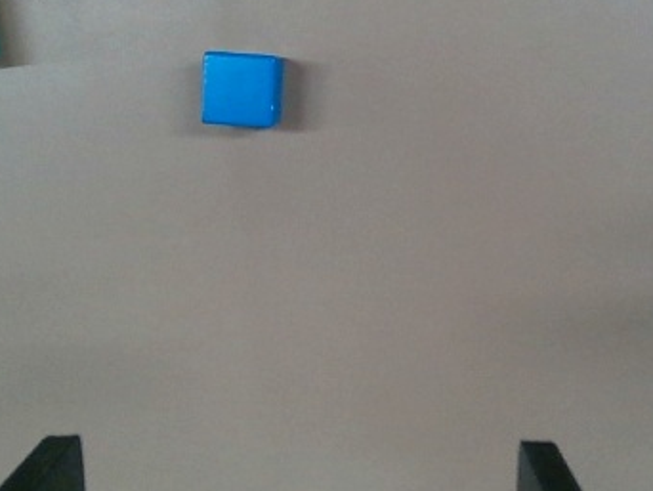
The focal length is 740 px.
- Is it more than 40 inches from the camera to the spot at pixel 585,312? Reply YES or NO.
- NO
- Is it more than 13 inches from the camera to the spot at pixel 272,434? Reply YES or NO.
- YES
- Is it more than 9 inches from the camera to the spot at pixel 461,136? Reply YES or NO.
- YES
